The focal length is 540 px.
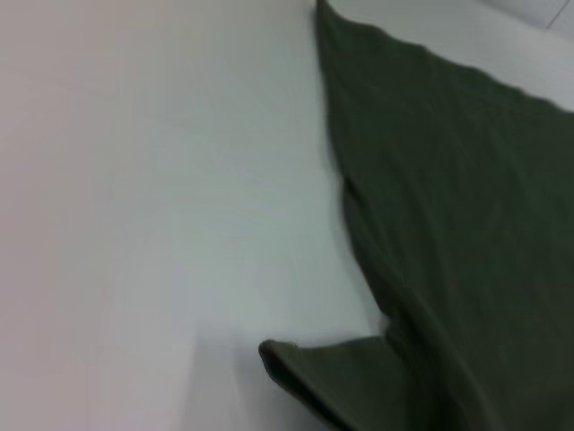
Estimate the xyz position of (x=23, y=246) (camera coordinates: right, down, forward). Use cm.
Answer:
(-11.5, 1.2, 24.6)

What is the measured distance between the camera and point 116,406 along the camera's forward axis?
0.21m

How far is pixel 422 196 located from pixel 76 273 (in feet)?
0.82

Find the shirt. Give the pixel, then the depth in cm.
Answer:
(448, 224), 38.7 cm

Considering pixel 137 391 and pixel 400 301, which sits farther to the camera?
pixel 400 301

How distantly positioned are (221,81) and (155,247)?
175 mm

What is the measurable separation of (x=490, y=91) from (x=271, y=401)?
47.0cm

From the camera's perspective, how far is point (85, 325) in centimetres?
23.2

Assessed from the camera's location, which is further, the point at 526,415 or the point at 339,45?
the point at 339,45

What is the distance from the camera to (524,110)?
0.59m

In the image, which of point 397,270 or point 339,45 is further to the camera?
point 339,45

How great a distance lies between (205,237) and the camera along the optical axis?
0.29 metres

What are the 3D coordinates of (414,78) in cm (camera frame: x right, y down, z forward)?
(13.1, -13.7, 53.8)

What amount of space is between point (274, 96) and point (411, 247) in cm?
15.9

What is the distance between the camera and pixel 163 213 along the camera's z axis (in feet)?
0.96

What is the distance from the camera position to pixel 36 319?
226 mm

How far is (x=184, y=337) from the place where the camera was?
0.25 m

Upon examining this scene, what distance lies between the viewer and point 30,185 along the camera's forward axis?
27.1 centimetres
